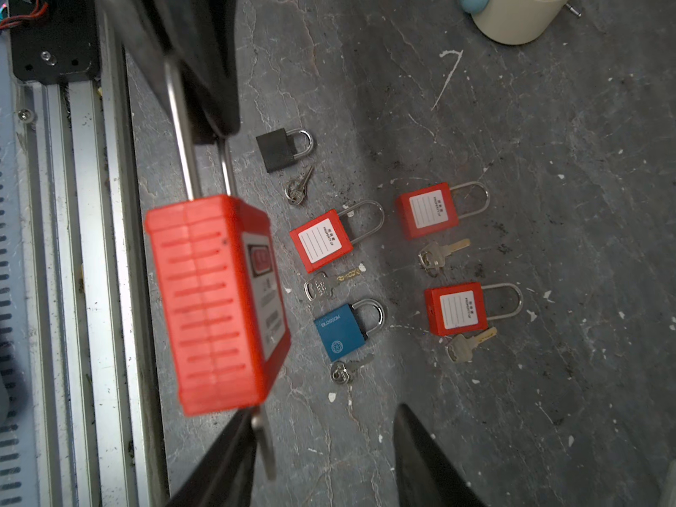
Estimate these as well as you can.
To point the jaws dead-on at the black padlock at (278,154), how much should they move horizontally and vertically in the gripper's own frame? left: 4.1 cm, up: 4.5 cm
How far must the end effector move forward until its tips are level with the key at (461,347)? 13.6 cm
Need to align with the red padlock at (427,210): what's my horizontal and vertical correction? right: 9.3 cm, up: 0.4 cm
Determine the left-right offset of the blue padlock at (342,336) from the fingertips. right: 1.6 cm
What distance along the pointing axis separates the jaws from the red padlock at (427,210)? 18.2 cm
